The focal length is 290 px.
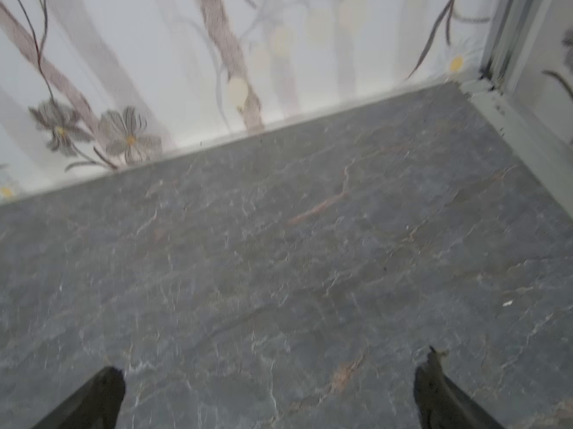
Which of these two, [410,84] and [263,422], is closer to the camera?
[263,422]

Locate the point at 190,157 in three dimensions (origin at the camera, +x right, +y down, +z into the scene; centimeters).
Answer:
(-16.3, -9.0, 48.5)

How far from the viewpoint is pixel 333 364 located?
26.7 centimetres

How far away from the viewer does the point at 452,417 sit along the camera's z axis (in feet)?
0.261

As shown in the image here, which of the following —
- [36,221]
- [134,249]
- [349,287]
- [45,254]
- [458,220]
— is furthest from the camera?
[36,221]

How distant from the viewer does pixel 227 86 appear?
453 mm

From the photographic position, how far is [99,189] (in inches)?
19.31

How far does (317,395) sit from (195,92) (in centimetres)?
41.7

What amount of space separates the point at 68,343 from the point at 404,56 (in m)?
0.589

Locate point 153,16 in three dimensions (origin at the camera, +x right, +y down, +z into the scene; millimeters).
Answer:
(-177, -244, 378)

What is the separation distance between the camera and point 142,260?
37.9 cm

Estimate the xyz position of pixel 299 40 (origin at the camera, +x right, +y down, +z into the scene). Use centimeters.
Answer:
(1.7, -23.3, 42.7)

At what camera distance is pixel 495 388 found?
0.238 m

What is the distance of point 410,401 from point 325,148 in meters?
0.298

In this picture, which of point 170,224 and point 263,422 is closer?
point 263,422

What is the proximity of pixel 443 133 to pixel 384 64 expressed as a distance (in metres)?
0.147

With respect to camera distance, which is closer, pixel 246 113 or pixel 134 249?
pixel 134 249

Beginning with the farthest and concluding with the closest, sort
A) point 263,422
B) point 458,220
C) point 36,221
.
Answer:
point 36,221 → point 458,220 → point 263,422

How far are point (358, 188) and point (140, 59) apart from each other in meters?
0.349

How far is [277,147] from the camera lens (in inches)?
17.84

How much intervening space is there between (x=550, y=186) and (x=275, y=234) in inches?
11.53

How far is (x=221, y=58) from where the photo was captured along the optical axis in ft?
1.396

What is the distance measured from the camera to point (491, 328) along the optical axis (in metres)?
0.262
